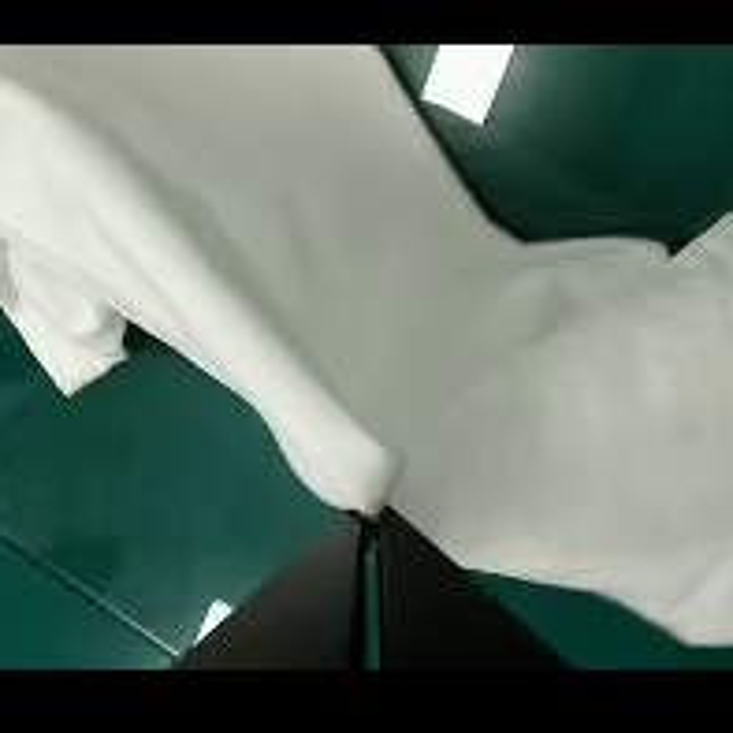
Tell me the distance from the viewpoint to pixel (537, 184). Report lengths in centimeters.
Around 32.7 centimeters.
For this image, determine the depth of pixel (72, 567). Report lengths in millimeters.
Around 463 millimeters.
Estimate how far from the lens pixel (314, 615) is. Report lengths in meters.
Around 0.116 meters.
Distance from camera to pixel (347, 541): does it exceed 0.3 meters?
No.
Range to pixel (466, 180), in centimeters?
Around 33.5 centimeters.
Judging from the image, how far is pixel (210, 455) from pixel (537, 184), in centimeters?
Around 19.7 centimeters.
